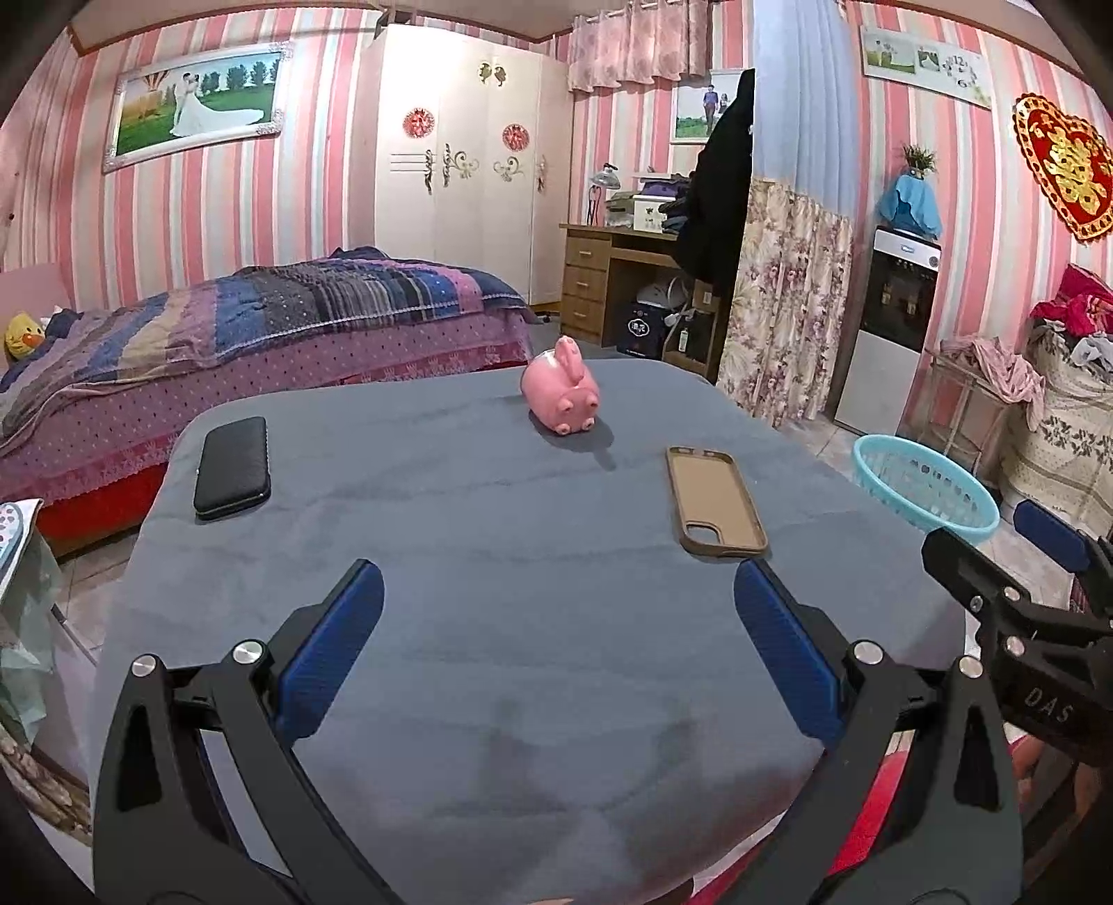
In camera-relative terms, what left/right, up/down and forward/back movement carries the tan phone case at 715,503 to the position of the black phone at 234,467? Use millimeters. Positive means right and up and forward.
-449, +30, -35
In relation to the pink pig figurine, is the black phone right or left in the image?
left
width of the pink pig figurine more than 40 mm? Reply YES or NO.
YES
